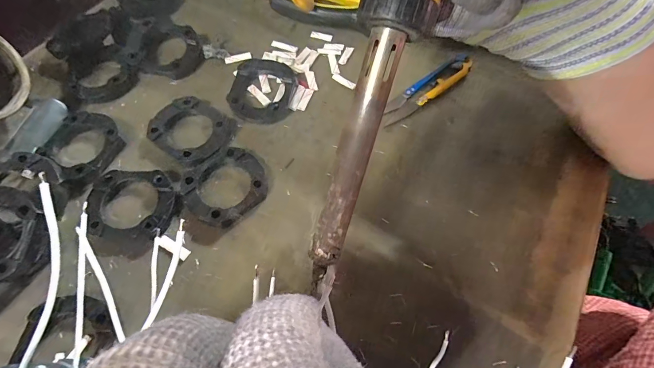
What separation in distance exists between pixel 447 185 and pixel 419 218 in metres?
0.037

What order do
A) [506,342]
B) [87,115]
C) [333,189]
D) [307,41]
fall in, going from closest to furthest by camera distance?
[333,189]
[506,342]
[87,115]
[307,41]

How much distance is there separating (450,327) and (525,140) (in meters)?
0.163

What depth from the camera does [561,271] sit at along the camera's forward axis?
0.737 ft

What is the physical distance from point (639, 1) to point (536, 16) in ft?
0.122

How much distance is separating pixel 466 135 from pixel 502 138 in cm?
2.9

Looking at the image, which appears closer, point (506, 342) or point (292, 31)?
point (506, 342)

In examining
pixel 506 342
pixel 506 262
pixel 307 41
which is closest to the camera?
pixel 506 342

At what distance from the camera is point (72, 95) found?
0.894 feet

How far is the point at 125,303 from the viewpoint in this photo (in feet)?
0.691

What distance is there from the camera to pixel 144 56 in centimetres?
28.6

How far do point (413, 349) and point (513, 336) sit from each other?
0.062 meters

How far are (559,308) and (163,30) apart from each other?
36.9 centimetres

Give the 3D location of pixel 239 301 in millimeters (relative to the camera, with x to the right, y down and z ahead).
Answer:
(-55, 74, 212)

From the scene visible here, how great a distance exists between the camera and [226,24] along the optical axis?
1.030ft

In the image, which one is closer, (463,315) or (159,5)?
(463,315)

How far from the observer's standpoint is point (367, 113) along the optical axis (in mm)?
113

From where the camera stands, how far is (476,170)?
0.260m

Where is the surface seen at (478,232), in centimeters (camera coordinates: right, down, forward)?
(10.5, 3.4, 23.3)

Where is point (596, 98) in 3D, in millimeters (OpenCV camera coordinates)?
(152, -48, 189)

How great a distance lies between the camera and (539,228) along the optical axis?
23.8 centimetres

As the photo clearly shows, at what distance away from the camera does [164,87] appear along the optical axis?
0.284 meters

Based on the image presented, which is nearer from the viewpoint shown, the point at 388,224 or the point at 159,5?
the point at 388,224
